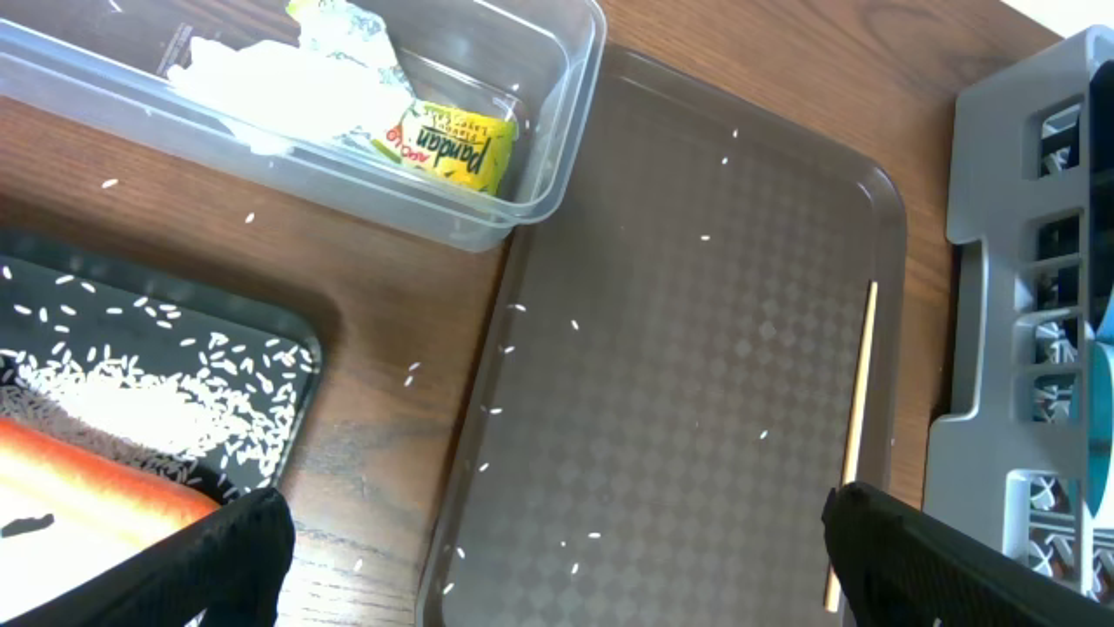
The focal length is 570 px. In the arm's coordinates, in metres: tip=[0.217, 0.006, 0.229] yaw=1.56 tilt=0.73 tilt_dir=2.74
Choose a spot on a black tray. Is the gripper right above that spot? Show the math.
Black tray: pixel (263, 314)
Going straight down, the gripper lands at: (420, 456)
Gap right in the picture ~ -0.087 m
Gap up in the picture ~ 0.073 m
Picture right, in the arm's axes = (cos(yaw), sin(yaw)) = (cos(1.56), sin(1.56)) = (0.011, 1.000)
Picture up, in the arm's axes = (-sin(yaw), cos(yaw)) = (-1.000, 0.011)
Move = gap right * picture right + gap up * picture up = -0.087 * (0.011, 1.000) + 0.073 * (-1.000, 0.011) = (-0.074, -0.086) m
New position = tip + move = (0.217, 0.006) + (-0.074, -0.086) = (0.143, -0.080) m
Distance to move = sqrt((-0.074)**2 + (-0.086)**2) = 0.113 m
Lined up (within 0.02 m)? 0.113 >= 0.02, so no
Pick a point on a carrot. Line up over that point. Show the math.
Carrot: pixel (87, 485)
Going straight down, the gripper lands at: (420, 456)
Gap right in the picture ~ -0.144 m
Gap up in the picture ~ -0.013 m
Picture right, in the arm's axes = (cos(yaw), sin(yaw)) = (cos(1.56), sin(1.56)) = (0.011, 1.000)
Picture up, in the arm's axes = (-sin(yaw), cos(yaw)) = (-1.000, 0.011)
Move = gap right * picture right + gap up * picture up = -0.144 * (0.011, 1.000) + (-0.013) * (-1.000, 0.011) = (0.011, -0.144) m
New position = tip + move = (0.217, 0.006) + (0.011, -0.144) = (0.228, -0.138) m
Distance to move = sqrt(0.011**2 + (-0.144)**2) = 0.144 m
Lined up before moving (within 0.02 m)? 0.144 >= 0.02, so no
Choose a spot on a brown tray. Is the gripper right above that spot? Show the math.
Brown tray: pixel (697, 350)
Going straight down, the gripper lands at: (420, 456)
Gap right in the picture ~ 0.177 m
Gap up in the picture ~ 0.069 m
Picture right, in the arm's axes = (cos(yaw), sin(yaw)) = (cos(1.56), sin(1.56)) = (0.011, 1.000)
Picture up, in the arm's axes = (-sin(yaw), cos(yaw)) = (-1.000, 0.011)
Move = gap right * picture right + gap up * picture up = 0.177 * (0.011, 1.000) + 0.069 * (-1.000, 0.011) = (-0.067, 0.178) m
New position = tip + move = (0.217, 0.006) + (-0.067, 0.178) = (0.150, 0.184) m
Distance to move = sqrt((-0.067)**2 + 0.178**2) = 0.190 m
Lined up (within 0.02 m)? 0.190 >= 0.02, so no
